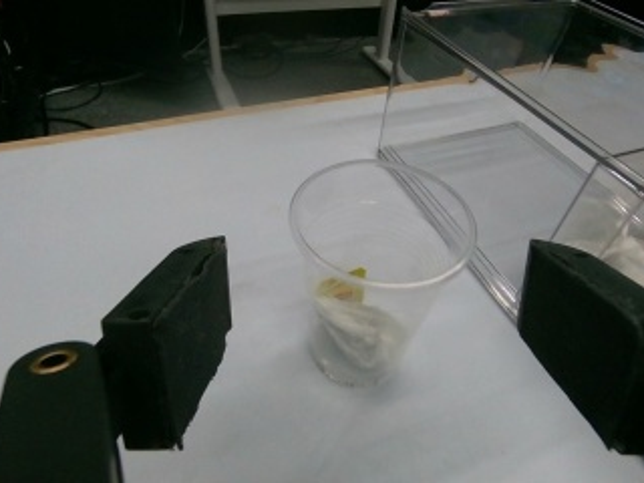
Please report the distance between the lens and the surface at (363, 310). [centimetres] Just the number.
15.8
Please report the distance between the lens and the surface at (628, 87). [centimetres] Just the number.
30.0
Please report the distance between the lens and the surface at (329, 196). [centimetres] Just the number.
18.7
